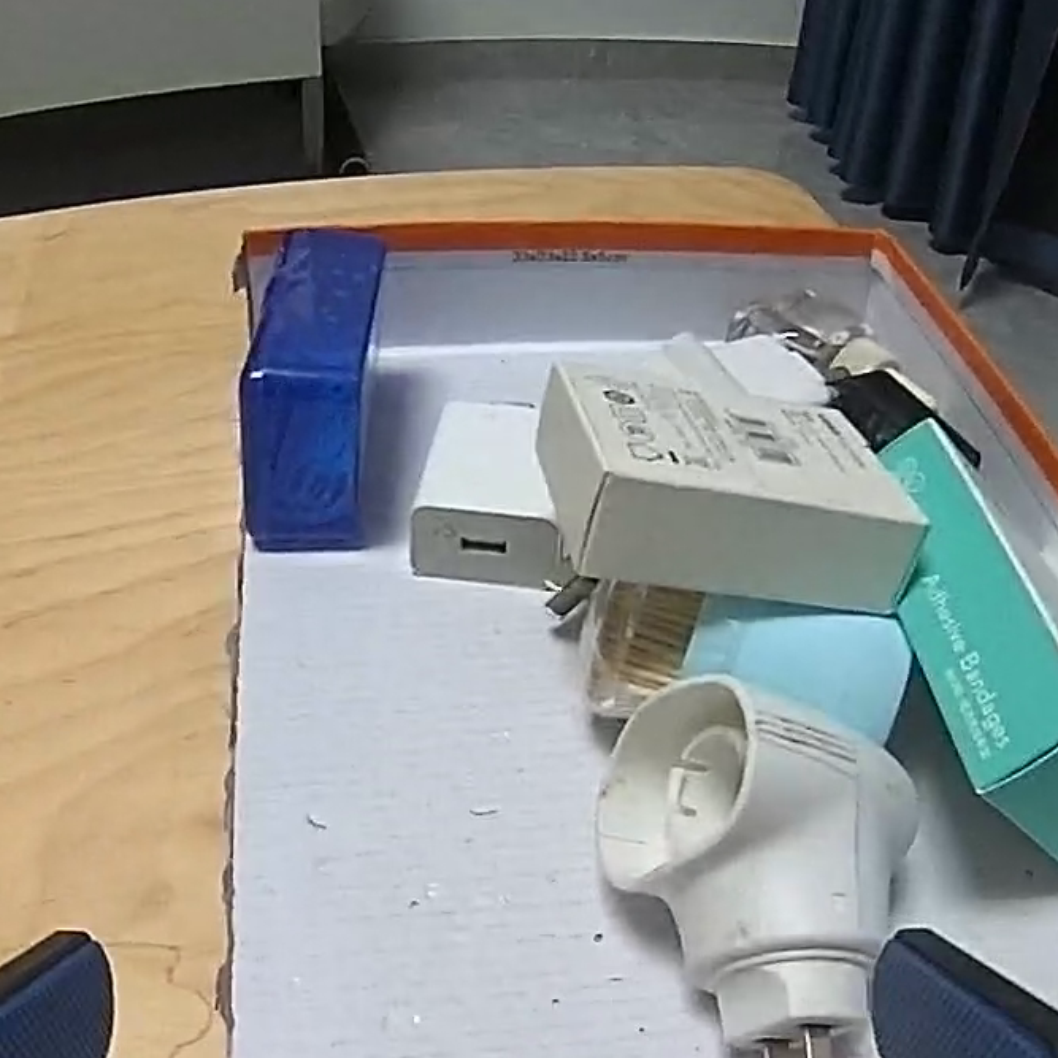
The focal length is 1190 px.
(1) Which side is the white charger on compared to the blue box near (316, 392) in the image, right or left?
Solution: right
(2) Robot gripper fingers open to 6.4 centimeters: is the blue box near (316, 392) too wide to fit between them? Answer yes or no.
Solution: no
